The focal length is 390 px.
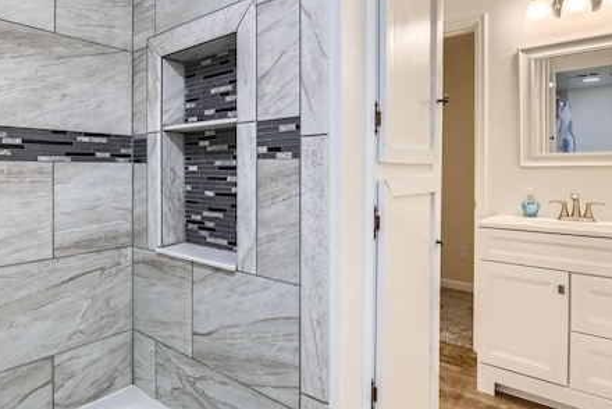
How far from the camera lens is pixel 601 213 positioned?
2624 mm

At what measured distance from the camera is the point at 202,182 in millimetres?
1704

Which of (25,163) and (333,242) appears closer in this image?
(333,242)

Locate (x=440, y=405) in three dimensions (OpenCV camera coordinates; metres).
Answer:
(0.75, 1.14, 2.48)

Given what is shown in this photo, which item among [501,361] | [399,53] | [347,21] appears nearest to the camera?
[347,21]

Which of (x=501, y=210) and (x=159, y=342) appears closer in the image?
(x=159, y=342)

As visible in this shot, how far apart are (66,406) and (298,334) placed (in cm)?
111

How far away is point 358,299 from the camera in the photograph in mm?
1211

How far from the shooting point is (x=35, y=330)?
57.0 inches

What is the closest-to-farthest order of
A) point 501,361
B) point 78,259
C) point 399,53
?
point 399,53 → point 78,259 → point 501,361

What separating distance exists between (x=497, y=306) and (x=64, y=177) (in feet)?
7.92

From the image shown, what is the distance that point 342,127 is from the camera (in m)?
1.09

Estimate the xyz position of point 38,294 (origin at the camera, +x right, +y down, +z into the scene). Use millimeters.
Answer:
(-1035, 346, 1443)

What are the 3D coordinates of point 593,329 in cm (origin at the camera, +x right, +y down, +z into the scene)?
(145, 62, 228)

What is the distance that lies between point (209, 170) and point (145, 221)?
0.37 metres

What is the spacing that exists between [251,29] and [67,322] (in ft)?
4.45

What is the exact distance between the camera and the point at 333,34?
107 cm

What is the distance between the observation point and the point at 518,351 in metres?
2.48

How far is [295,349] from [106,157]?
3.69ft

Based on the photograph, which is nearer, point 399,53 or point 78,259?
point 399,53

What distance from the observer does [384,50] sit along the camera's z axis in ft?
3.85

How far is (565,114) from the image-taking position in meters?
2.68

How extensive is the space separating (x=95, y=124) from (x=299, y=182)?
1010mm
